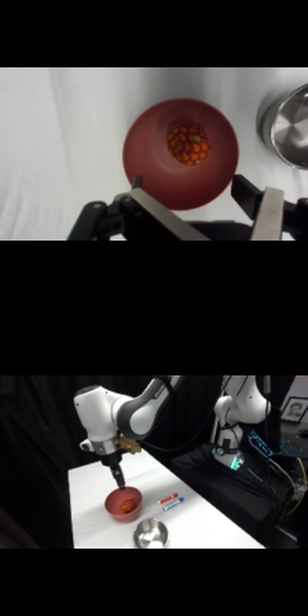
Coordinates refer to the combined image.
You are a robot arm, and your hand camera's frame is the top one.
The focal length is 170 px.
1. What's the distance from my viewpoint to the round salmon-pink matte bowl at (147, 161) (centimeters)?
30.5 cm
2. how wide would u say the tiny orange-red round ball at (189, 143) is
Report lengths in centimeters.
6.5 cm
